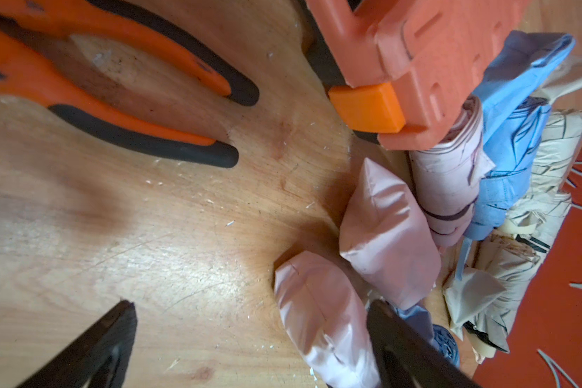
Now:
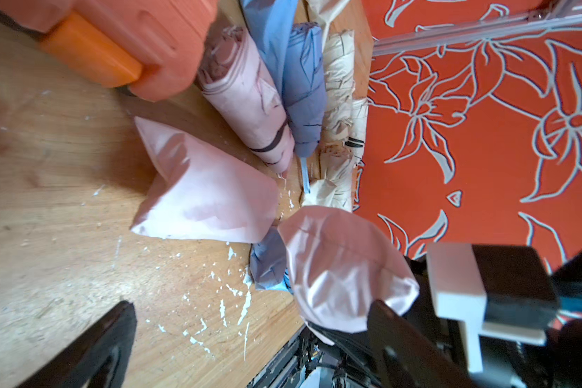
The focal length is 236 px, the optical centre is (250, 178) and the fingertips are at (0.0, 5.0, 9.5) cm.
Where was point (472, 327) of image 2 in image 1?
out of view
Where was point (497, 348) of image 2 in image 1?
out of view
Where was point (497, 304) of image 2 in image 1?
out of view
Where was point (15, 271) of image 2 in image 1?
[251, 244]
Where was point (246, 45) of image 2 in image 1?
[478, 115]
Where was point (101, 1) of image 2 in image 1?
[418, 75]
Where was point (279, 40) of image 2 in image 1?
[498, 112]
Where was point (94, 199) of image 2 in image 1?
[305, 211]
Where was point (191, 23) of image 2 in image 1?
[459, 95]
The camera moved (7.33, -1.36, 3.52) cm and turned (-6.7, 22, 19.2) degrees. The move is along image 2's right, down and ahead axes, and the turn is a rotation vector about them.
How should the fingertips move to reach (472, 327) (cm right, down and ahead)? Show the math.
In image 1: out of view, so can't triangulate
Depth ≈ 13.2 cm
Right of the camera ≈ 12.5 cm
Down from the camera ≈ 7.8 cm
Offset = (right, down, depth) − fingertips = (12.5, 7.8, 13.2) − (0.0, 5.0, 9.5) = (12.5, 2.8, 3.7) cm
Between the fingers? no
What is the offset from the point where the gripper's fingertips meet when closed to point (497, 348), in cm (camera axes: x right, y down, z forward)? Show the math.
In image 1: out of view, so can't triangulate
Depth ≈ 13.3 cm
Right of the camera ≈ 14.0 cm
Down from the camera ≈ 9.0 cm
Offset = (right, down, depth) − fingertips = (14.0, 9.0, 13.3) − (0.0, 5.0, 9.5) = (14.0, 4.0, 3.8) cm
Between the fingers? no
